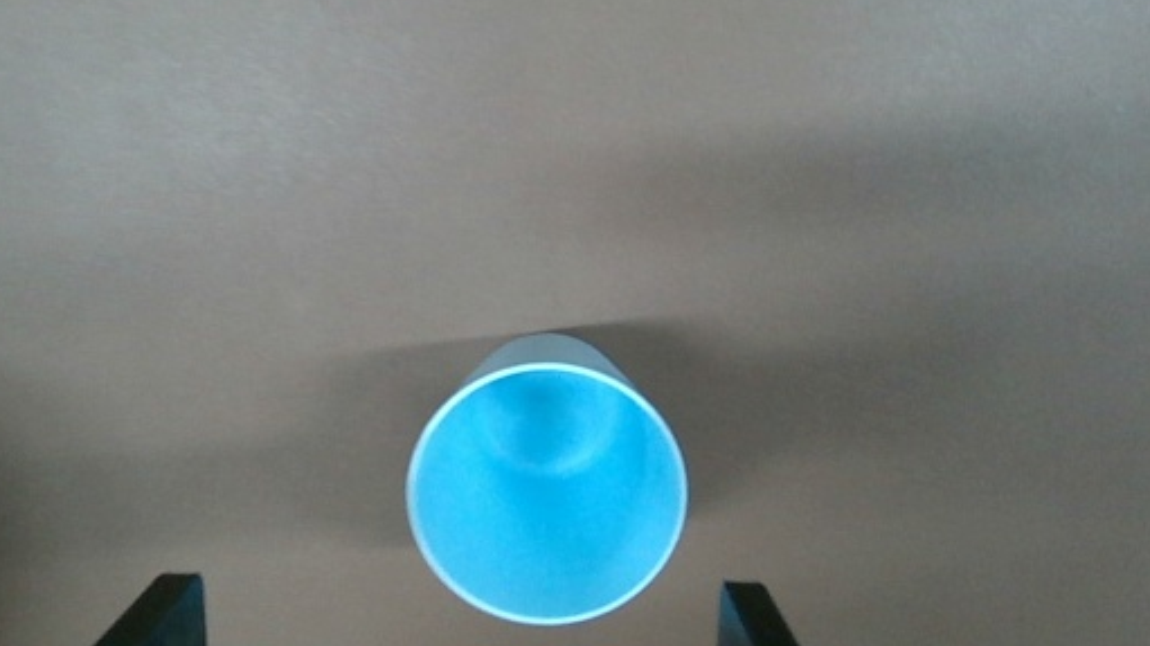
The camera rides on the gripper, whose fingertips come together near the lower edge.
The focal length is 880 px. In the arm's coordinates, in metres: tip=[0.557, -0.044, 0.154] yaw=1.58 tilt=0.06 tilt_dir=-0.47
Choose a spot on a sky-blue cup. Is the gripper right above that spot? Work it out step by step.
Sky-blue cup: at (550, 473)
Where the gripper would land: (503, 404)
Error right in the picture ~ 0.017 m
Error up in the picture ~ -0.027 m
Picture right, in the arm's axes = (cos(yaw), sin(yaw)) = (cos(1.58), sin(1.58)) = (-0.009, 1.000)
Picture up, in the arm's axes = (-sin(yaw), cos(yaw)) = (-1.000, -0.009)
Move = error right * picture right + error up * picture up = 0.017 * (-0.009, 1.000) + (-0.027) * (-1.000, -0.009) = (0.027, 0.017) m
Target = tip + move = (0.557, -0.044) + (0.027, 0.017) = (0.584, -0.027) m
Length of the move = sqrt(0.027**2 + 0.017**2) = 0.032 m
Lined up (within 0.02 m)? 0.032 >= 0.02, so no
